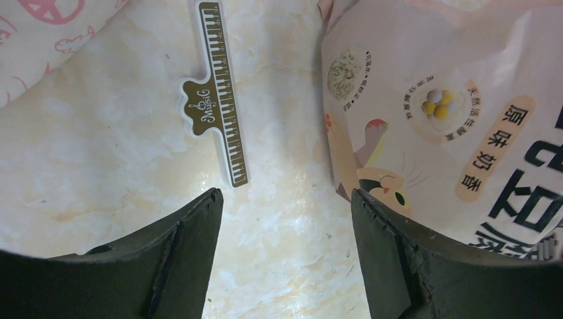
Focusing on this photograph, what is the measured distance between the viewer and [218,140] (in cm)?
24.5

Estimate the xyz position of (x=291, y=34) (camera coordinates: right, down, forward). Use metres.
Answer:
(0.005, -0.105, 0.240)

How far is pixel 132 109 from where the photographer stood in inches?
8.59

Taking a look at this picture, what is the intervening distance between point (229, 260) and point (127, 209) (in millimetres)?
104

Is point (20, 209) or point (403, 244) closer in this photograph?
point (403, 244)

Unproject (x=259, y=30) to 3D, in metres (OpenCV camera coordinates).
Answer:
(-0.022, -0.104, 0.231)

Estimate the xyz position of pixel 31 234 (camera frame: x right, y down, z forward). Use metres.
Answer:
(-0.197, 0.058, 0.219)

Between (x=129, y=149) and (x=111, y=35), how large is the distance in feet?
0.274

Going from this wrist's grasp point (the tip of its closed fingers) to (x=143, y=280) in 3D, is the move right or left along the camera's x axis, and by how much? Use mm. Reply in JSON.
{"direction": "left", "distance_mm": 35}

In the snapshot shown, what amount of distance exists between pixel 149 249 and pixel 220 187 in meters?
0.183

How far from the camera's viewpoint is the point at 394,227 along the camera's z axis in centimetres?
9.5

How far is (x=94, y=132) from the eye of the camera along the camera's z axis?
0.214m

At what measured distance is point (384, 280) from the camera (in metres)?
0.100

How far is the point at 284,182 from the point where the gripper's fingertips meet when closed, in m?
0.126

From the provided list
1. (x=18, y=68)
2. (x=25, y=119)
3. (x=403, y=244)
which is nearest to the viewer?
(x=403, y=244)

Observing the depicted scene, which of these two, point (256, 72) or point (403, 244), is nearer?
point (403, 244)

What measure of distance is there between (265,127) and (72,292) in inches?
8.32

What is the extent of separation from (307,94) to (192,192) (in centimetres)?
13.3

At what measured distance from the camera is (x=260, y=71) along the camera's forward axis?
240mm

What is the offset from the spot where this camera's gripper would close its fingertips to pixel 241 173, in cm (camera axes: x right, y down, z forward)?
(-4.0, -0.7, 10.8)

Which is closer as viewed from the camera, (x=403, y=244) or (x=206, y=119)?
(x=403, y=244)

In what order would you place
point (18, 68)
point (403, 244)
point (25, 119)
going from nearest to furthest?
1. point (403, 244)
2. point (18, 68)
3. point (25, 119)

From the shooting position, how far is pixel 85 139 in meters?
0.214

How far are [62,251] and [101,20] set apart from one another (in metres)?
0.181

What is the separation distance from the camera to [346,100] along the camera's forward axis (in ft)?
0.709

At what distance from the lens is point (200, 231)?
0.114 m

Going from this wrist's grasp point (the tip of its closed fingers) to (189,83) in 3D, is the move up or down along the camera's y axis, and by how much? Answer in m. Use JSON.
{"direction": "up", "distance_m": 0.075}
